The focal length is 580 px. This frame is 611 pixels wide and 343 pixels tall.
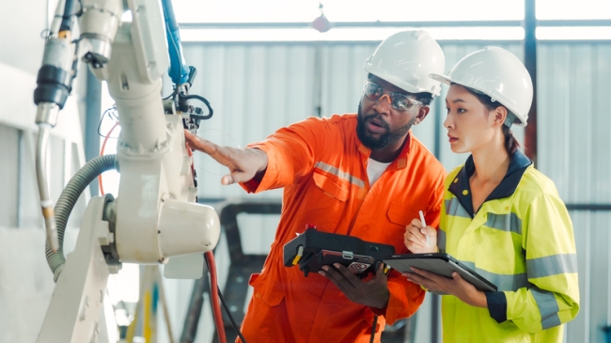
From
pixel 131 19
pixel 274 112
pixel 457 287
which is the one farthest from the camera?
pixel 274 112

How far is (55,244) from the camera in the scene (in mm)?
1053

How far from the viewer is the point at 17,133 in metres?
2.63

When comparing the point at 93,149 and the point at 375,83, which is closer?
the point at 375,83

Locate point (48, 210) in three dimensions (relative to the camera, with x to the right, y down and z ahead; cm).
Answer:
(-43, 7, 98)

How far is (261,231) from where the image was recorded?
15.5 feet

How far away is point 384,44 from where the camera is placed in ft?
7.99

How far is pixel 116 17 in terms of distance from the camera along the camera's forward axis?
107 centimetres

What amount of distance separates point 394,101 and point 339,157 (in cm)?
32

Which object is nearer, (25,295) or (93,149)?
(25,295)

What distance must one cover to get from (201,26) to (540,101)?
9.40 ft

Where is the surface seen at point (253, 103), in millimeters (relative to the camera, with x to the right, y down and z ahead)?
(-439, -569, 4875)

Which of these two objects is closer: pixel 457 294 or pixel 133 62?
pixel 133 62

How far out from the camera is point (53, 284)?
2807 mm

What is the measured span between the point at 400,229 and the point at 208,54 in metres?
3.13

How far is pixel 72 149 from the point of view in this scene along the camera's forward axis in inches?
126

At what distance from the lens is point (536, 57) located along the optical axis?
4.50 m

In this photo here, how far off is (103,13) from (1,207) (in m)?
1.85

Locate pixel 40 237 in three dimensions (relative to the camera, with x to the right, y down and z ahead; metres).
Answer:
(-1.23, 0.31, 2.69)

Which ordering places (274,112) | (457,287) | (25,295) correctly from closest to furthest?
(457,287)
(25,295)
(274,112)

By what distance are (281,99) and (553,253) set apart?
11.3 ft

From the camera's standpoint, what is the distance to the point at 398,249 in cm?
225

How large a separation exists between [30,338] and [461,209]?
6.16 ft
